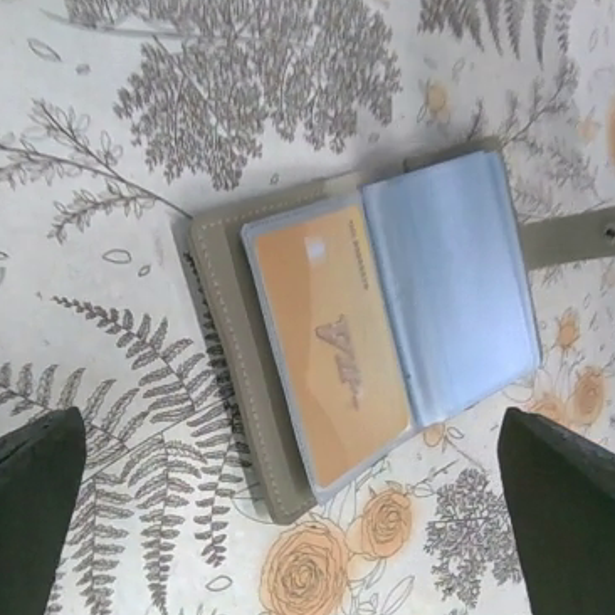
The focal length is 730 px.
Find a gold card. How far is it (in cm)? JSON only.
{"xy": [315, 264], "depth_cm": 24.1}
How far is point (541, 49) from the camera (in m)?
0.337
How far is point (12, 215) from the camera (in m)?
0.193
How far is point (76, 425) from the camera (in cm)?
14.4
